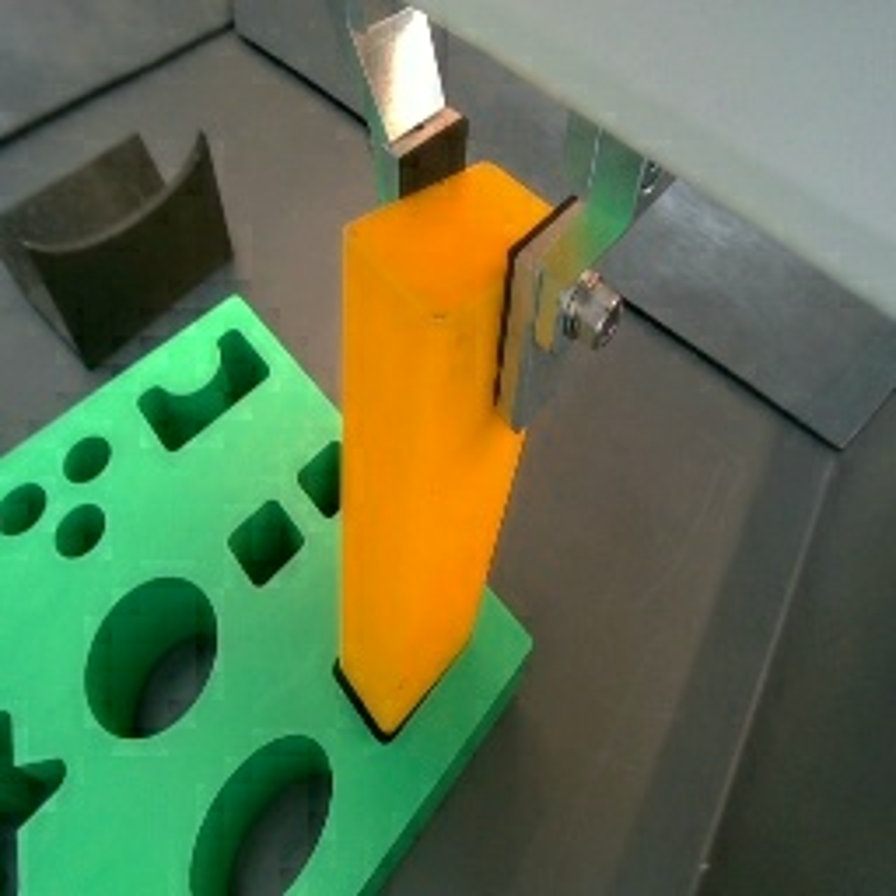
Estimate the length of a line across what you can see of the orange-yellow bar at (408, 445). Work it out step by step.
Physical span ≈ 5.3 cm
Opposite edges: (343, 438), (517, 458)
Apparent span = √((517 - 343)² + (458 - 438)²) = 175 px
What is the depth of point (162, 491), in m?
0.26
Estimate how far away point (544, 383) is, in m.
0.14
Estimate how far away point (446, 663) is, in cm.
22.4
